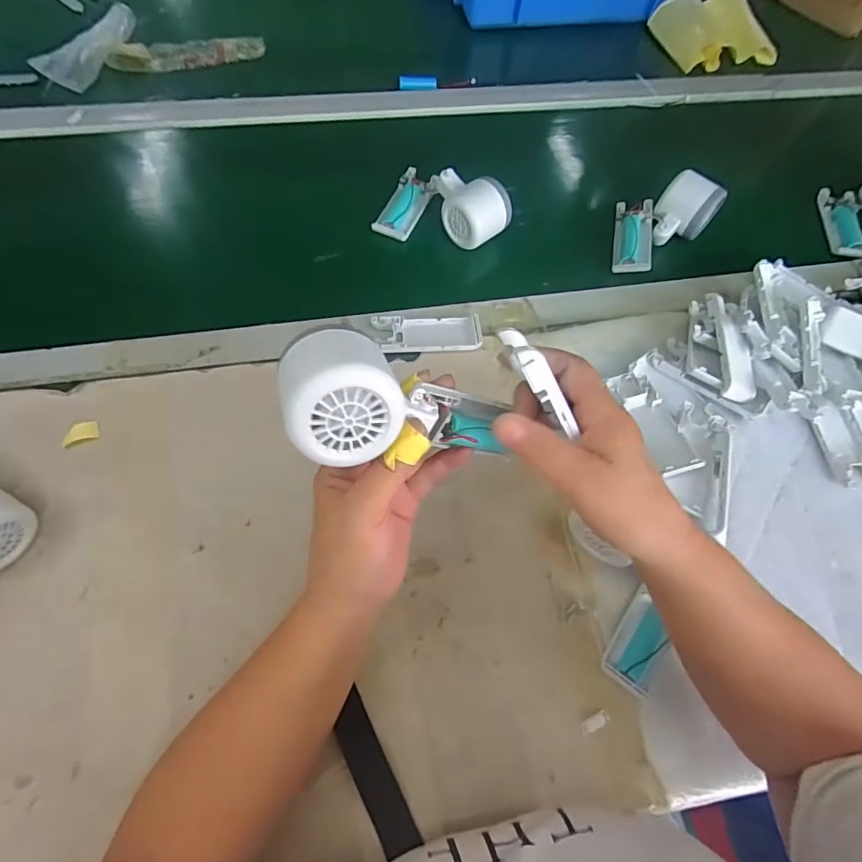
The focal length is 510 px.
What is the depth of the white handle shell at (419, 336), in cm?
49.5
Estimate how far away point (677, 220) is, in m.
0.52
